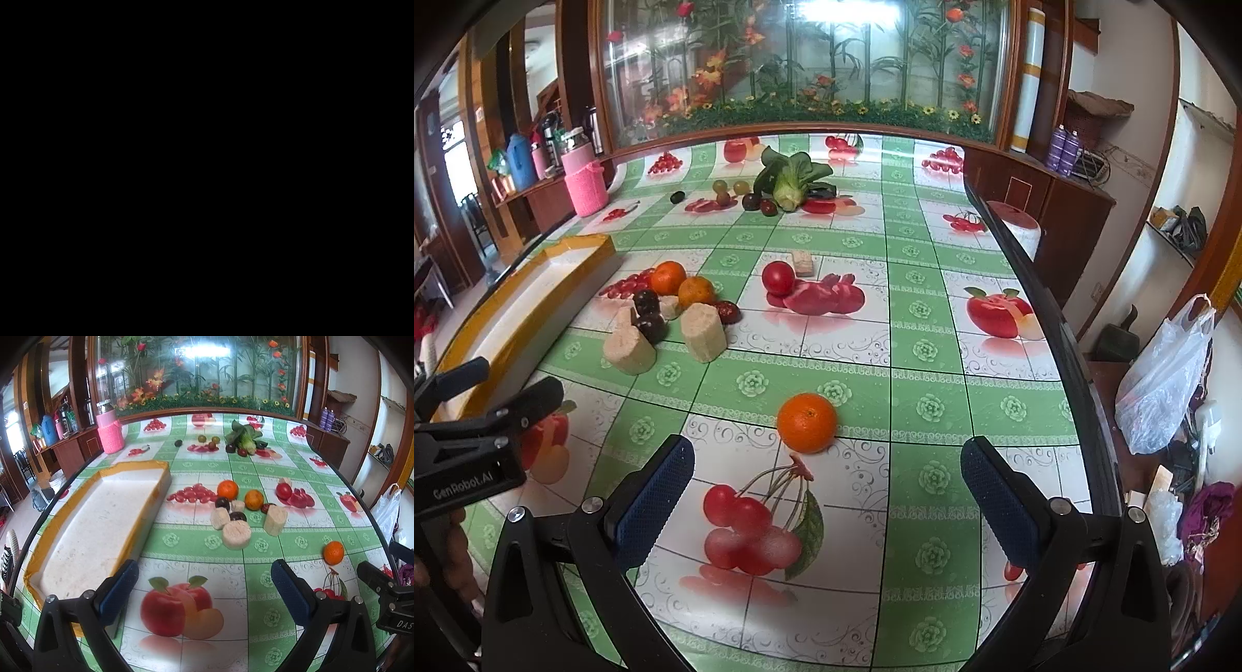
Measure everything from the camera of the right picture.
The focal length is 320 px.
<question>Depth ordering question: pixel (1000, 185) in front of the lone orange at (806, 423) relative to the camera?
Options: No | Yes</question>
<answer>No</answer>
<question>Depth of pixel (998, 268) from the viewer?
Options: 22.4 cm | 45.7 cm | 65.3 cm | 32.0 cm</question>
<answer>32.0 cm</answer>
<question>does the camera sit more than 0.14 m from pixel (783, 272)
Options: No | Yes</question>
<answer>Yes</answer>
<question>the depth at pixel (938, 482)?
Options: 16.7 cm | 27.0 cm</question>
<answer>16.7 cm</answer>
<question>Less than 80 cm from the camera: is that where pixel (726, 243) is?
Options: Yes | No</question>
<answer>Yes</answer>
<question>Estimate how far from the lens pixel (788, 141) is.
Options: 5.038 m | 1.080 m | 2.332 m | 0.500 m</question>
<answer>0.500 m</answer>
